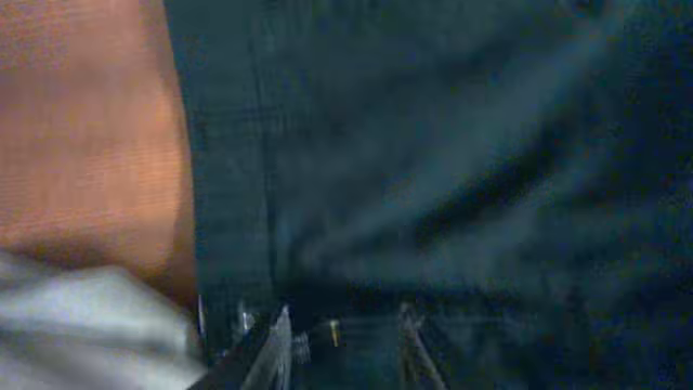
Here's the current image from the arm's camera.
The distance separating the black fabric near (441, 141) from the fingertips is 142 mm.
